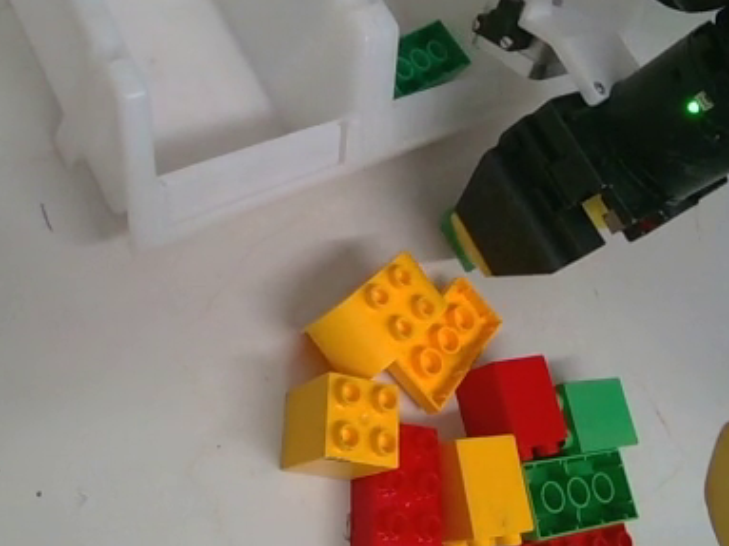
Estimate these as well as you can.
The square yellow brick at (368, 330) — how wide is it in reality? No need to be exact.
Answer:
Around 31 mm
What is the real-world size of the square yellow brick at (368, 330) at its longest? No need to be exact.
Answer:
Around 54 mm
